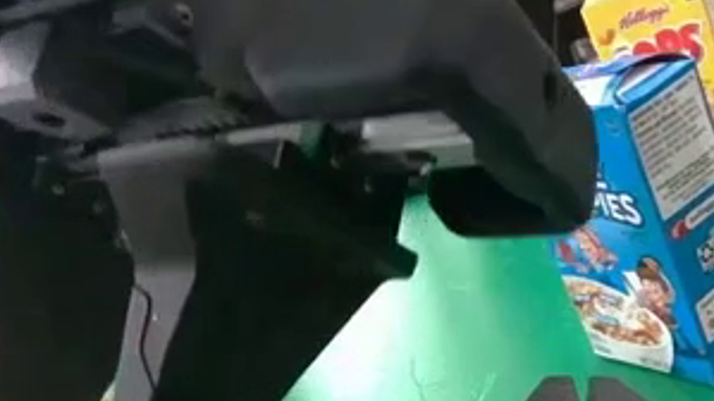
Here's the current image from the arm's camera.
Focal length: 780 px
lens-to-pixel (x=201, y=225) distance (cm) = 13
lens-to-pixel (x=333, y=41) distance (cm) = 12
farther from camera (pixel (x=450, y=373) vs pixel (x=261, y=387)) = pixel (x=450, y=373)
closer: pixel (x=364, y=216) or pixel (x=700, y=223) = pixel (x=364, y=216)
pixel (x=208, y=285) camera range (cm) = 14
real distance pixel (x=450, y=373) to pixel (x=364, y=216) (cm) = 27
